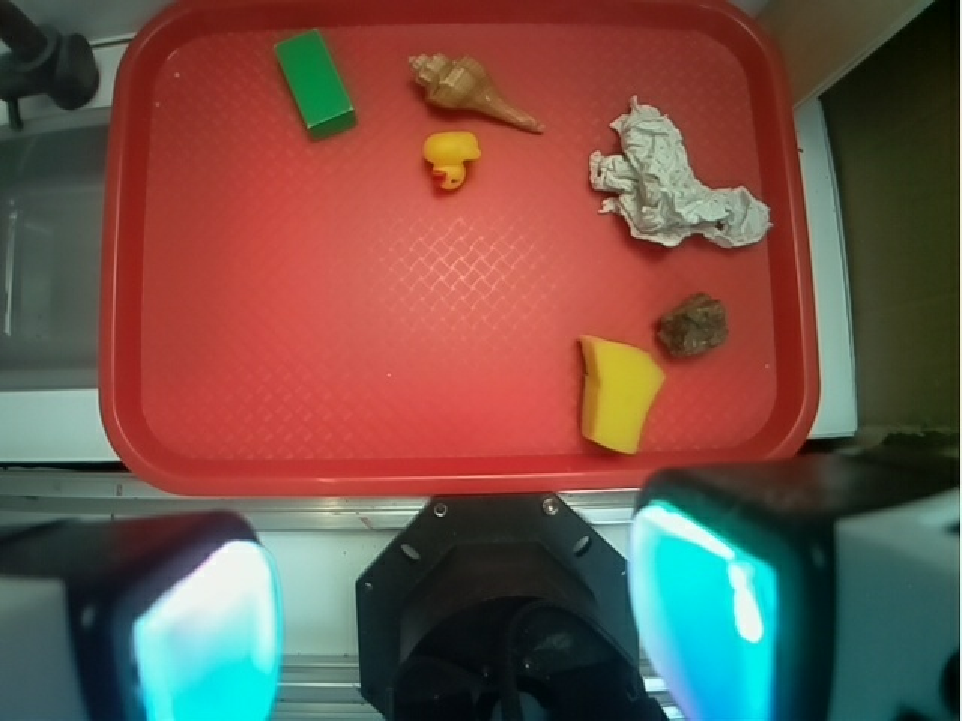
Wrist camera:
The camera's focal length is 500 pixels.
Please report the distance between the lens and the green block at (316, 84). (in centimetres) Depth: 28.1 centimetres.
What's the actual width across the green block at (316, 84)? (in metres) That'd be about 0.030 metres.
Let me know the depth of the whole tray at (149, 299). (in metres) It's roughly 0.279 metres from the lens.
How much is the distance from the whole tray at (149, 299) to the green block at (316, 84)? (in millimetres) About 158 millimetres, straight-line.
